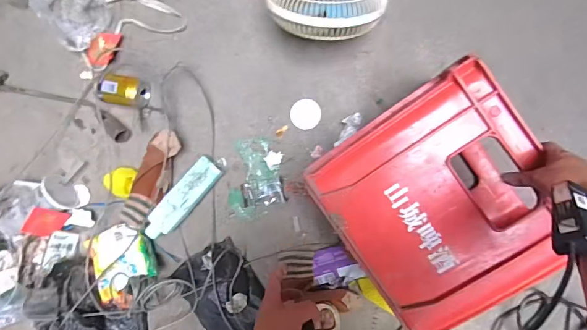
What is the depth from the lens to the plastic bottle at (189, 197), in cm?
81.2
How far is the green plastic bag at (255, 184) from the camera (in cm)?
81.1
